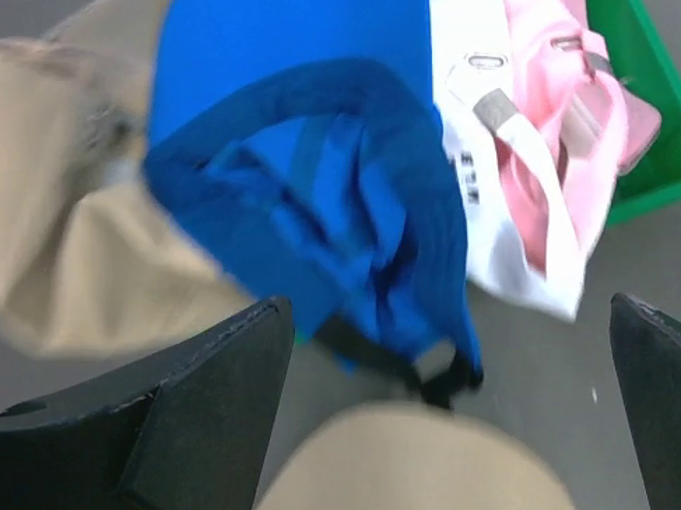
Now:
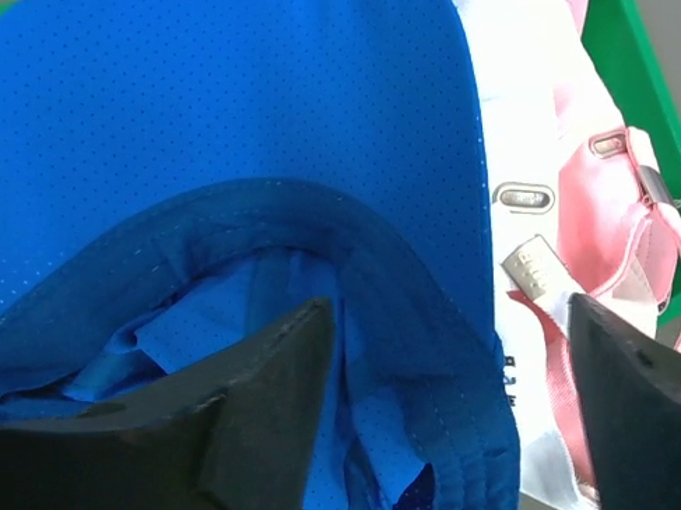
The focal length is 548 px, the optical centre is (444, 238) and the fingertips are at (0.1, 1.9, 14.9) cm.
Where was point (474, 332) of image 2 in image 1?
[420, 105]
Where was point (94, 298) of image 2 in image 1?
[221, 122]
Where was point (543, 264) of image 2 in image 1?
[502, 107]
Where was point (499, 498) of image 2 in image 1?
[454, 243]
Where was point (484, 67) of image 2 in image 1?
out of view
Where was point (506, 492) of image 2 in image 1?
[458, 238]
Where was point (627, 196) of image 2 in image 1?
[573, 69]
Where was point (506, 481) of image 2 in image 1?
[456, 227]
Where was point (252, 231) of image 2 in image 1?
[316, 97]
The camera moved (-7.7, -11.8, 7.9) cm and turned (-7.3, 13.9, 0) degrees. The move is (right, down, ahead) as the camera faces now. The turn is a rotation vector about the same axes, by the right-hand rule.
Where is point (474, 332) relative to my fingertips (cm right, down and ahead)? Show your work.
In image 1: (420, 105)
Lens distortion: small
Corrected for the turn = (420, 105) rotated by (7.3, -13.9, 0) degrees = (278, 20)
Parallax in y = 20 − 332 = -312 px
Pixels from centre = 20 − 238 = -218 px
Depth = (focal length × move down − pixels from centre × move ahead) / parallax = (548 × (-11.8) − (-218) × 7.9) / (-312) = (-6466.4 − (-1722.2)) / (-312) = -4744.2 / (-312) = 15.2 cm
Right of the camera = (x − centre x) × depth / focal length = (474 − 444) × 15.2 / 548 = 0.8 cm
Down from the camera = (y − centre y) × depth / focal length = (332 − 238) × 15.2 / 548 = 2.6 cm
Offset = (right, down, depth) − fingertips = (0.8, 2.6, 15.2) − (0.1, 1.9, 14.9) = (0.7, 0.7, 0.3) cm
Is that point where the fingertips would close? yes
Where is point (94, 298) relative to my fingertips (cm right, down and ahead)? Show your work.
In image 1: (221, 122)
Lens distortion: small
Corrected for the turn = (221, 122) rotated by (7.3, -13.9, 0) degrees = (31, 23)
Parallax in y = 23 − 298 = -275 px
Pixels from centre = 23 − 238 = -215 px
Depth = (focal length × move down − pixels from centre × move ahead) / parallax = (548 × (-11.8) − (-215) × 7.9) / (-275) = (-6466.4 − (-1698.5)) / (-275) = -4767.9 / (-275) = 17.3 cm
Right of the camera ≈ -11.2 cm
Down from the camera ≈ 1.9 cm
Offset = (right, down, depth) − fingertips = (-11.2, 1.9, 17.3) − (0.1, 1.9, 14.9) = (-11.3, 0.0, 2.4) cm
Is that point where the fingertips would close? no
